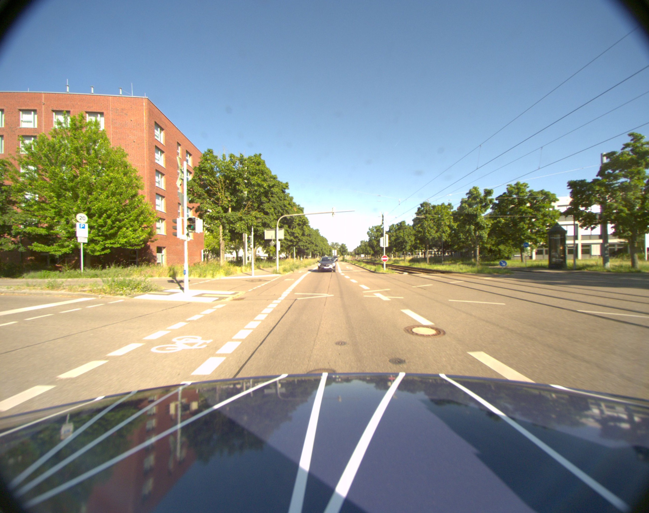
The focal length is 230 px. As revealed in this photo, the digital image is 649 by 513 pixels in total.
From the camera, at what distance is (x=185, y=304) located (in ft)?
27.2

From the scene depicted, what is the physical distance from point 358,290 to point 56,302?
11612 mm

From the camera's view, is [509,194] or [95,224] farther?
[509,194]

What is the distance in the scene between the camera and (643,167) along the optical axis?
20.2 metres

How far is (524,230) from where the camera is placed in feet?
105

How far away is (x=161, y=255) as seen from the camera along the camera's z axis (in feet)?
98.2

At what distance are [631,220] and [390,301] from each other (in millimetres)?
25872

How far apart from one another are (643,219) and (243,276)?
3476cm

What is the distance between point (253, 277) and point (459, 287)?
549 inches

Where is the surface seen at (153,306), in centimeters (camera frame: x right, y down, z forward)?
(-603, 165, 799)

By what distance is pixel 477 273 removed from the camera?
19.4m

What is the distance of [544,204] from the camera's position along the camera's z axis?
3012cm

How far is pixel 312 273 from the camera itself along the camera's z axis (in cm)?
2302

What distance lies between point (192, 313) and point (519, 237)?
39787mm

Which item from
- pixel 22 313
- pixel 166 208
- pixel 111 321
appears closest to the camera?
pixel 111 321

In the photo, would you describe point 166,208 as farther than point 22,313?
Yes

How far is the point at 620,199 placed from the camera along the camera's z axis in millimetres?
19965

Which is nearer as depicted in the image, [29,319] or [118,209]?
[29,319]

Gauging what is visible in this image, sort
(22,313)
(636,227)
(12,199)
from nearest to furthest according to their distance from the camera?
(22,313), (12,199), (636,227)

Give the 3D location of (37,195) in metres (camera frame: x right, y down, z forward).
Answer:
(-20.26, -4.47, 15.99)

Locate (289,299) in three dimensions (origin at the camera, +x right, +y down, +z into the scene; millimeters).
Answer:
(-1466, 1641, 9221)

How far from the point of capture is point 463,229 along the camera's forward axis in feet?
75.3

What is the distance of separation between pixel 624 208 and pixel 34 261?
57641 mm
